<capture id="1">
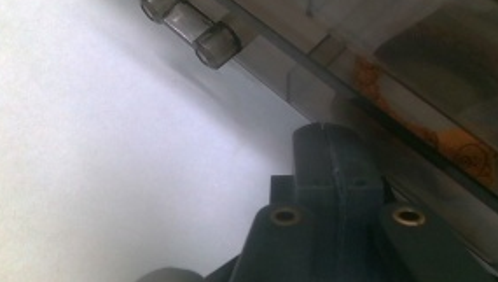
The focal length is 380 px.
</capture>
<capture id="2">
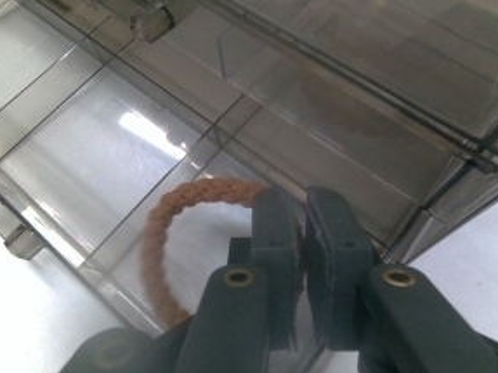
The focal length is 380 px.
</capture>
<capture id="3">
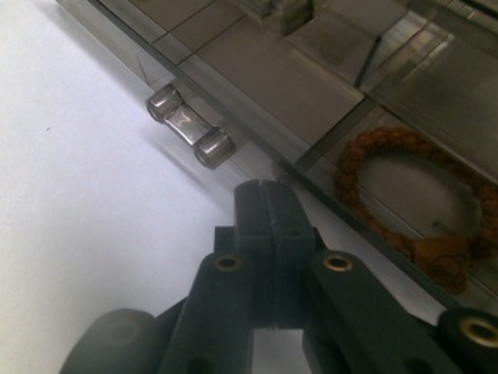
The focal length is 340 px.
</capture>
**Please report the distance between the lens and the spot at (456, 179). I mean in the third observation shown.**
4.1 inches

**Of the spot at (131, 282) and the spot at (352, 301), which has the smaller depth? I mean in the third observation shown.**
the spot at (352, 301)

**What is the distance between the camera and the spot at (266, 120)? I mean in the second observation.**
6.1 inches

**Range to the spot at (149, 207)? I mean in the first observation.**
4.5 inches

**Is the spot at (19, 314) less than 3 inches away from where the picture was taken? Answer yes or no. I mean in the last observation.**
no

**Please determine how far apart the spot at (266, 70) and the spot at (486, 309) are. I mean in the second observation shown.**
4.2 inches

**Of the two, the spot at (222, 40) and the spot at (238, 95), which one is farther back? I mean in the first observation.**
the spot at (238, 95)

